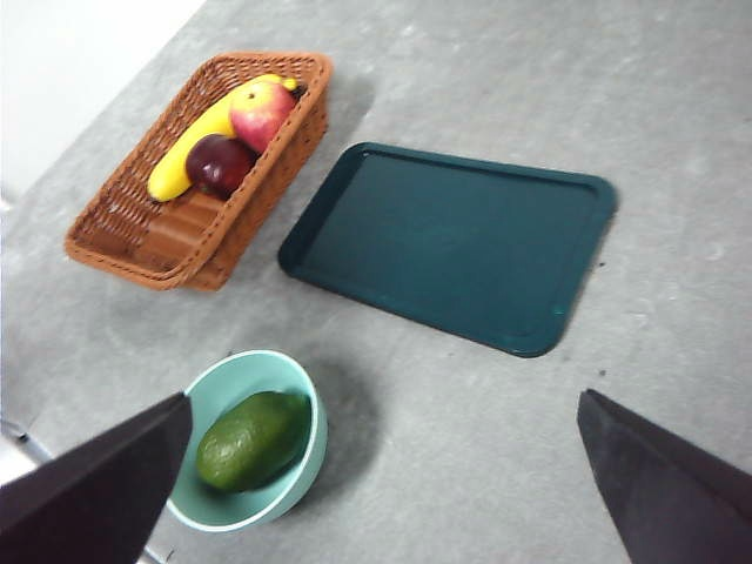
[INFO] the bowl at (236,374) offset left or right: Left: 0.110 metres.
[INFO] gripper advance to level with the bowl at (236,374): 0.235 metres.
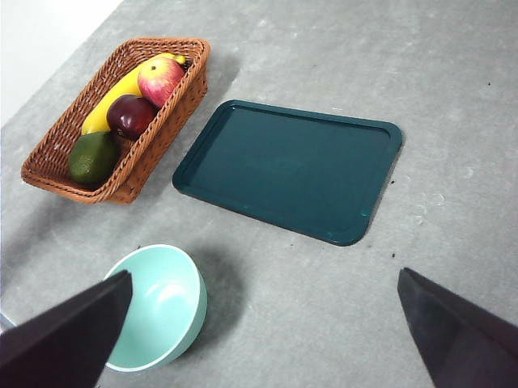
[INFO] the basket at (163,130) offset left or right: Left: 0.143 metres.
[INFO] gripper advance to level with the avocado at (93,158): 0.370 metres.
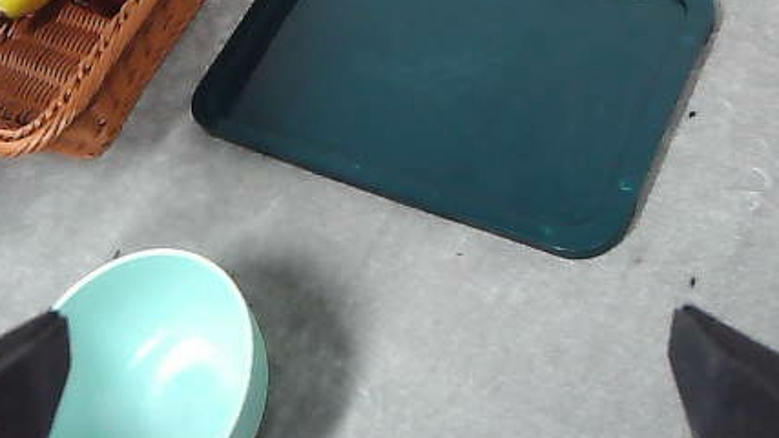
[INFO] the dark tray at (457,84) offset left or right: Right: 0.047 metres.
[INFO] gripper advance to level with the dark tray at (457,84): 0.321 metres.
